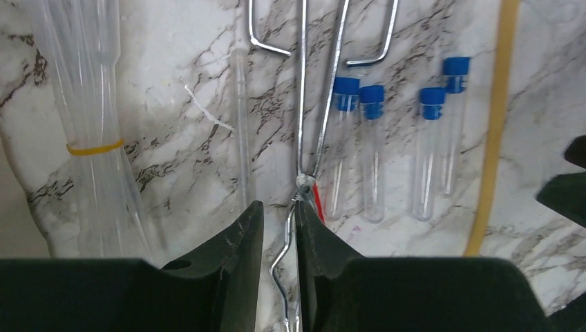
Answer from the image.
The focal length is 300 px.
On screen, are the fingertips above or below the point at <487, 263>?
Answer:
above
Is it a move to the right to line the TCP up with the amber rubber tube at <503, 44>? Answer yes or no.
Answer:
yes
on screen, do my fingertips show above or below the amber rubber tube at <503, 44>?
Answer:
below
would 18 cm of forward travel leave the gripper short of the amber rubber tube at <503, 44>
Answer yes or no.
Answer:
no
